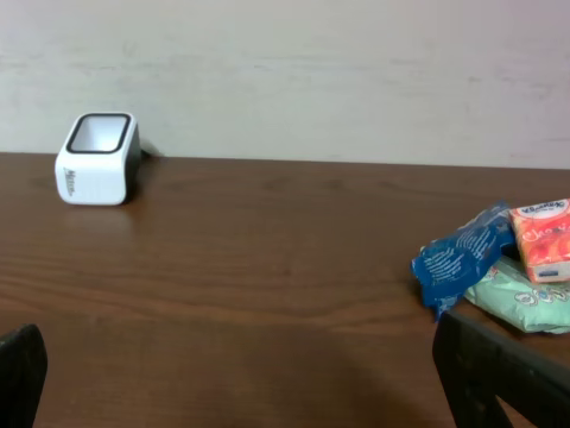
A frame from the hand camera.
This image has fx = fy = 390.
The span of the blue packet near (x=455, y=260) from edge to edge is 4.1 cm.
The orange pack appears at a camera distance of 31.7 cm.
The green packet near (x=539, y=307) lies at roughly 29.7 cm from the camera.
